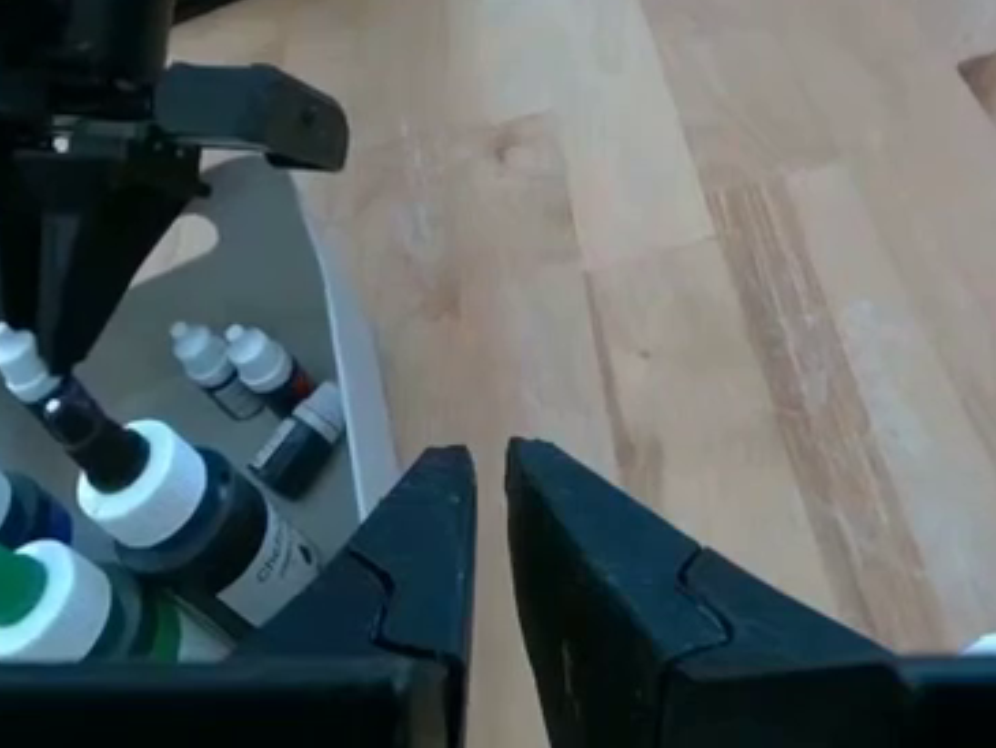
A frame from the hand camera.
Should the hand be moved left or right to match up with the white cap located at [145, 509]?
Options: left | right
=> left
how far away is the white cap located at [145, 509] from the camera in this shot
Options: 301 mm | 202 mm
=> 202 mm
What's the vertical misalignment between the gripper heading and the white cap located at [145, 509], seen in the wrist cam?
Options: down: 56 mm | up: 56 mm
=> down: 56 mm
